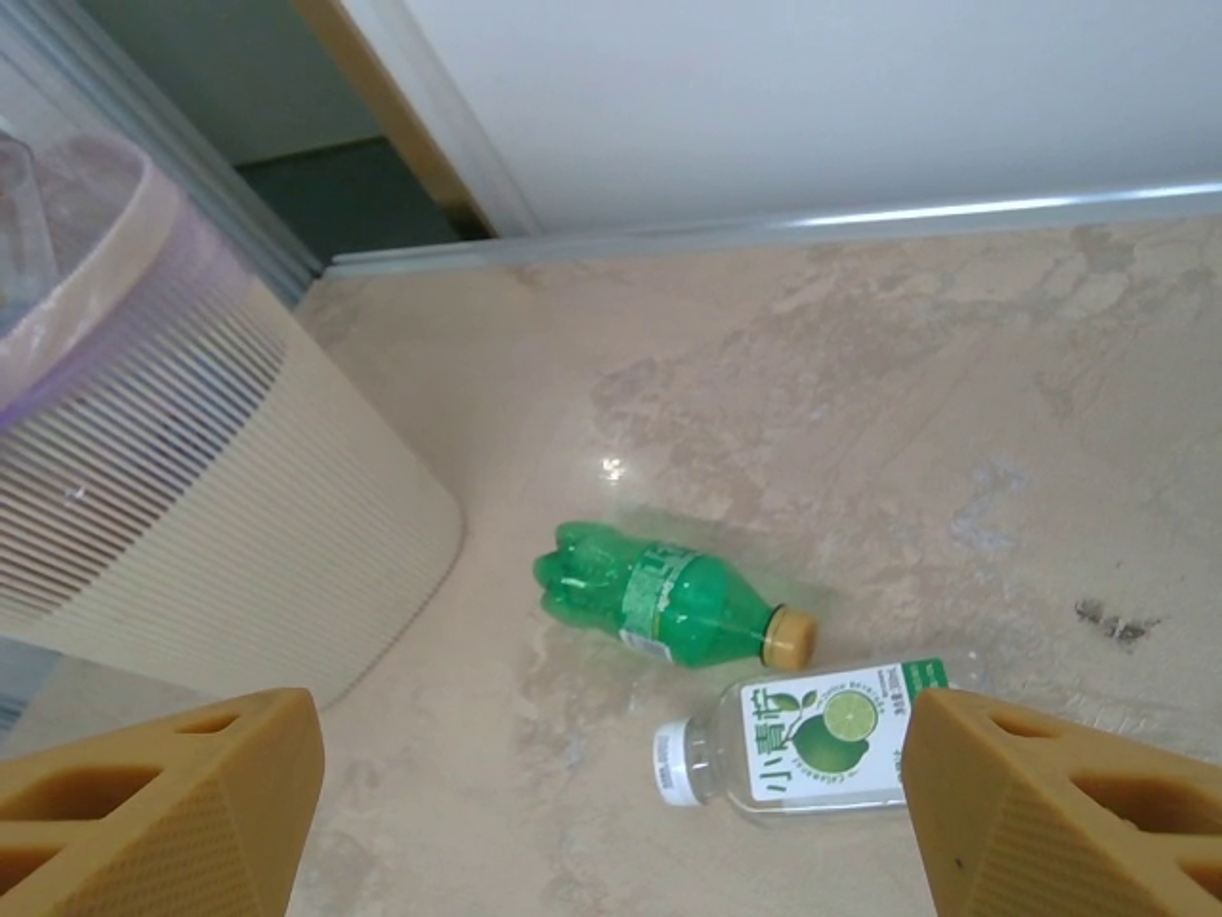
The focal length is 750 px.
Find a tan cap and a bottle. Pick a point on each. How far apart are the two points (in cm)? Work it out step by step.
Tan cap: at (791, 639), depth ≈ 36.3 cm
Bottle: at (676, 602), depth ≈ 38.3 cm
Offset in the image plane ≈ 5.5 cm
Depth offset = 38.3 - 36.3 = 2.0 cm
Total distance = √(offset in the image plane² + depth offset²) = √(5.5² + 2.0²) = 5.9 cm
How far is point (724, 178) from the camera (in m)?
0.670
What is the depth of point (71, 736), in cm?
61.4
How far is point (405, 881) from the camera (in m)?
0.424
